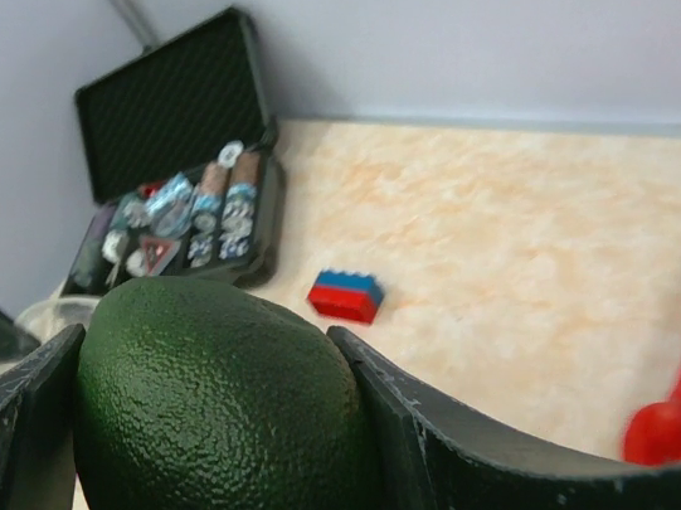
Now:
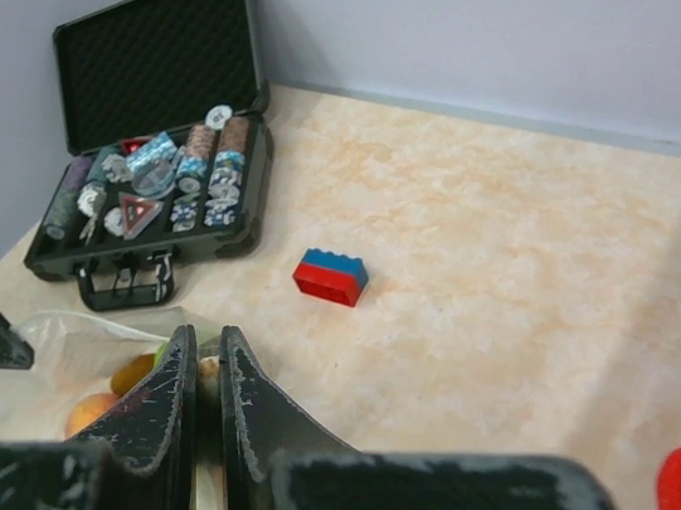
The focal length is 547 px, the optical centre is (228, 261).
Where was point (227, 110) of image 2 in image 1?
[237, 147]
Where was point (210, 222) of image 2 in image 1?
[225, 255]
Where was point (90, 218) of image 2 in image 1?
[114, 264]
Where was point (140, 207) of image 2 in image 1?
[159, 247]
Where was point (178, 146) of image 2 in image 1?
[192, 187]
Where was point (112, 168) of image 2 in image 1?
[132, 213]
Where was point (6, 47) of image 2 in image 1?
[31, 112]
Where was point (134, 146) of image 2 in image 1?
[152, 191]
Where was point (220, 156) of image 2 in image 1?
[232, 191]
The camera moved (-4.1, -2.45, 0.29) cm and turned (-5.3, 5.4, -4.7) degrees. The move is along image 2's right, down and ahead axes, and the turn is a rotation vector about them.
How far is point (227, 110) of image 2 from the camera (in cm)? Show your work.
Same point in image 1: (237, 147)
Lens distortion: small
With the camera's turn undone = (237, 147) rotated by (5.3, -5.4, 4.7) degrees = (197, 92)
Disparity in x = 197 − 227 = -30 px
Pixels from centre = 197 − 228 = -31 px
Depth = (focal length × move right − pixels from centre × move ahead) ÷ disparity = (547 × (-4.1) − (-31) × 0.29) ÷ (-30) = (-2242.7 − (-8.99)) ÷ (-30) = -2233.71 ÷ (-30) = 74.5 cm
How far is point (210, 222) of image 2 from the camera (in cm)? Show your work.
Same point in image 1: (225, 255)
Lens distortion: small
With the camera's turn undone = (225, 255) rotated by (5.3, -5.4, 4.7) degrees = (176, 202)
Disparity in x = 176 − 210 = -34 px
Pixels from centre = 176 − 228 = -52 px
Depth = (focal length × move right − pixels from centre × move ahead) ÷ disparity = (547 × (-4.1) − (-52) × 0.29) ÷ (-34) = (-2242.7 − (-15.08)) ÷ (-34) = -2227.62 ÷ (-34) = 65.5 cm
